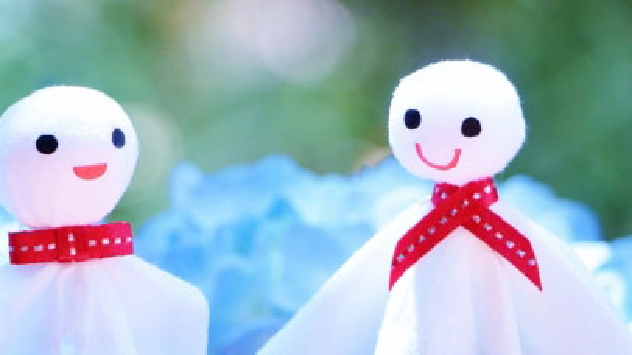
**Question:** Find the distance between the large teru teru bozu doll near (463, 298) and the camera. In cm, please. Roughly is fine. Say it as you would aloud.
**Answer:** Thirty-five centimetres

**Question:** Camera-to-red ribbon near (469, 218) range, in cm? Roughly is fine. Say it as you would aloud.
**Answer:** Thirty-six centimetres

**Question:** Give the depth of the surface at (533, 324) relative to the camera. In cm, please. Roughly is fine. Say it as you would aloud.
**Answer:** Thirty-six centimetres

